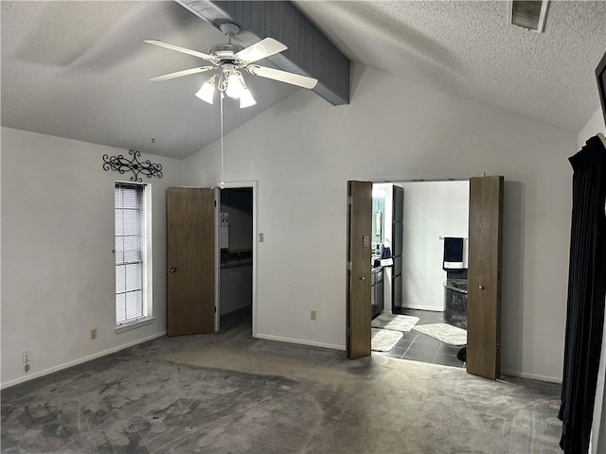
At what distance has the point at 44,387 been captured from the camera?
368 cm

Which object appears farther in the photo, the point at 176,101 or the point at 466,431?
the point at 176,101

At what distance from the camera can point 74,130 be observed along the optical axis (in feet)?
13.3

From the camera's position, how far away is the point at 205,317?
18.0 ft

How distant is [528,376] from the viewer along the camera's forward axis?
156 inches

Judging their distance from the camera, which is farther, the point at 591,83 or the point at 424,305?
the point at 424,305

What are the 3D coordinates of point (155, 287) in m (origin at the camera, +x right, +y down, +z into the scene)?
(-1.90, 0.78, 5.28)

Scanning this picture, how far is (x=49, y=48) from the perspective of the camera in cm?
290

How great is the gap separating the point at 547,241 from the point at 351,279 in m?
1.93

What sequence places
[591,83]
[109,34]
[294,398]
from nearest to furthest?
[591,83] < [109,34] < [294,398]

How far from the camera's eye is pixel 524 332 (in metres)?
3.99

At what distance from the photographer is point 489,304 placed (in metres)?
3.93

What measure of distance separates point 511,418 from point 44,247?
437 cm

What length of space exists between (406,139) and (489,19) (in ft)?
7.98

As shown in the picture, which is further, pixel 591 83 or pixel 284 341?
pixel 284 341

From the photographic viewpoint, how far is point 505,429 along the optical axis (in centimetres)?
299

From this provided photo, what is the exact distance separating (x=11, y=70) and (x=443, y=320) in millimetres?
5863

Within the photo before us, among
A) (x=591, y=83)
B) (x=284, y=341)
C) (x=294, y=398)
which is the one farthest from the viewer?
(x=284, y=341)

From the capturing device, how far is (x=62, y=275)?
4.13m

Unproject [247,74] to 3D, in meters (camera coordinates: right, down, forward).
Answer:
(-0.57, -1.59, 4.24)

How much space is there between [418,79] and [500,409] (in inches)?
124

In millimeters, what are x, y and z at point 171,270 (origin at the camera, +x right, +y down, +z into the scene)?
(-1702, 559, 5305)

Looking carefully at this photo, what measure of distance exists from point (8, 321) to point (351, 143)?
3826mm
